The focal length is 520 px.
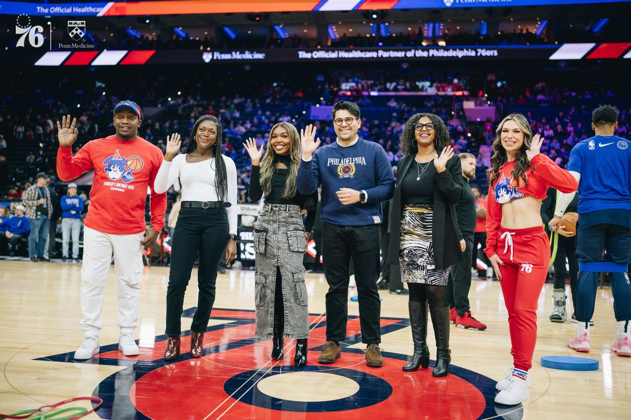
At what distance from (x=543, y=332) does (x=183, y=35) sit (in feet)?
91.0

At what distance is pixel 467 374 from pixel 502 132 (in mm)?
1662

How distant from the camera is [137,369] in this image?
348 centimetres

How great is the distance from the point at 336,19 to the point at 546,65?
1067 cm

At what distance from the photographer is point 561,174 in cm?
304

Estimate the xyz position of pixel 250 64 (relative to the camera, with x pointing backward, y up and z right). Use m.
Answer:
(-25.72, 7.27, -3.26)

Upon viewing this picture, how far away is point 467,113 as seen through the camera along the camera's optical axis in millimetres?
21734

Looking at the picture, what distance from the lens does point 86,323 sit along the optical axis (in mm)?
3818

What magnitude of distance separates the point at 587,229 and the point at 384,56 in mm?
20394

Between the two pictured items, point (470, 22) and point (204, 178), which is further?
point (470, 22)

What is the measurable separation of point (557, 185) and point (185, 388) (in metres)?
2.53

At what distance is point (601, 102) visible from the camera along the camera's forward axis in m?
22.1

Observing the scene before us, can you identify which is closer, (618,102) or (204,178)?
(204,178)

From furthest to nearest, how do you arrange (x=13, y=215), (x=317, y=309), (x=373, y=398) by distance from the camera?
(x=13, y=215) → (x=317, y=309) → (x=373, y=398)

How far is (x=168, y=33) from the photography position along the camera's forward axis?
2769 cm

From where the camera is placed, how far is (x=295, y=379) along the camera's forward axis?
131 inches

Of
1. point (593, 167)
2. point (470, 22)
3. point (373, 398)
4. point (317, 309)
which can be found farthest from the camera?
point (470, 22)

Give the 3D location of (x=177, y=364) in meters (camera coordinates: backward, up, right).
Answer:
(-3.64, -1.09, -0.97)

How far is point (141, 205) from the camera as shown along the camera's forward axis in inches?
156

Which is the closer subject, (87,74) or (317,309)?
(317,309)

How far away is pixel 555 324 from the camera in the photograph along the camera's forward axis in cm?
552

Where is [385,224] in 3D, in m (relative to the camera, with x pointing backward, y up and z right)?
(-7.39, -0.21, 1.00)

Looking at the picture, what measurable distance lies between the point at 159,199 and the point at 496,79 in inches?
970
